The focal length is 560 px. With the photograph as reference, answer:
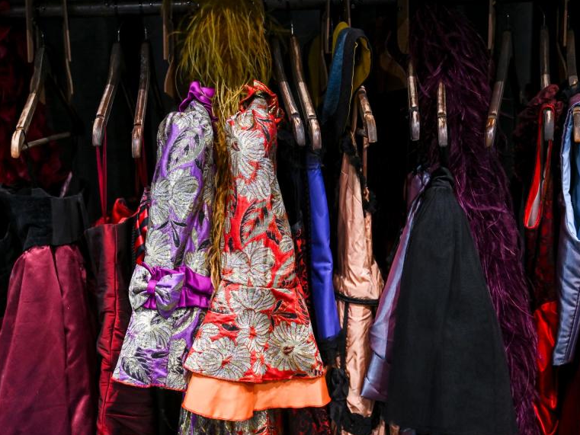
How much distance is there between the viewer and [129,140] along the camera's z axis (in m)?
1.39

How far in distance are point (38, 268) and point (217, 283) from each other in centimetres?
32

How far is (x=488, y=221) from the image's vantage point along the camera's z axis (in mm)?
1043

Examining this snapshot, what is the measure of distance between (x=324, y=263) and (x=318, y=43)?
487mm

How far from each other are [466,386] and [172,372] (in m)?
0.49

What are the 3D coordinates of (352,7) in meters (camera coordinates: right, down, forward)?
(0.13, -0.43, 1.15)

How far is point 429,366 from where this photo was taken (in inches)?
37.2

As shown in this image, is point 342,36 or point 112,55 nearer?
point 342,36

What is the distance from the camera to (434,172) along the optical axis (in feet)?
3.34

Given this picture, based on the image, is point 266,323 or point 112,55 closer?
point 266,323

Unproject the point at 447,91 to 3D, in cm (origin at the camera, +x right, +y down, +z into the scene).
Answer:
(29, -23, 104)

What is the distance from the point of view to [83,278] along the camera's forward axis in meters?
1.04

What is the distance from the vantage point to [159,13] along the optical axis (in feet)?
3.66

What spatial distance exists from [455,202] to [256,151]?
35cm

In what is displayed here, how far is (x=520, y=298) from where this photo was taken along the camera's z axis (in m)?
1.05

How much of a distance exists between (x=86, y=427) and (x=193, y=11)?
803mm

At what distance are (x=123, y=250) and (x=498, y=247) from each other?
2.28ft

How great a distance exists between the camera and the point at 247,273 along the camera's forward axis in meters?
0.93

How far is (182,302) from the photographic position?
95 centimetres

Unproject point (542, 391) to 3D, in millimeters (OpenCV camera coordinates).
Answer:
(503, 349, 1124)
